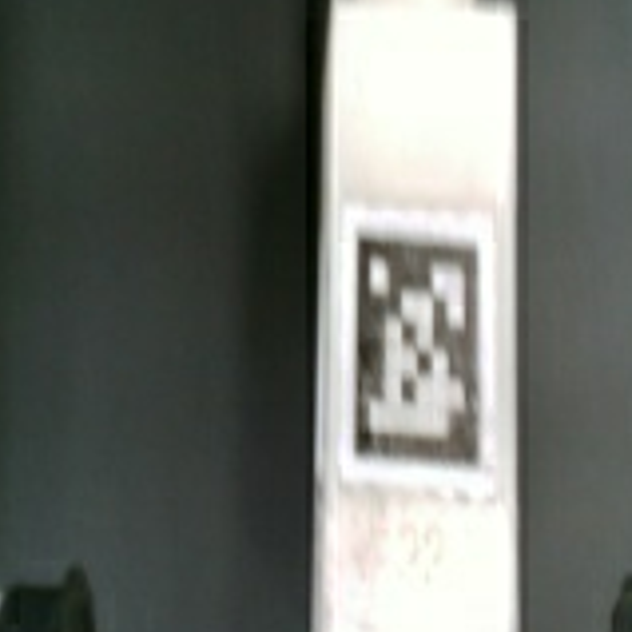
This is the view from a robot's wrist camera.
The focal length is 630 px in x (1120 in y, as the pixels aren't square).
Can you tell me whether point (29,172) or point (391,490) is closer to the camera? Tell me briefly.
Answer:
Point (391,490) is closer to the camera.
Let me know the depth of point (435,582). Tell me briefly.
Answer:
Close to 9.5cm.
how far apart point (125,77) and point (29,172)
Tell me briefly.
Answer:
About 2.1cm apart.
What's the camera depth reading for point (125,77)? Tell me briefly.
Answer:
Roughly 12.6cm.
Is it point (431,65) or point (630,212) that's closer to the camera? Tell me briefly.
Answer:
Point (431,65).
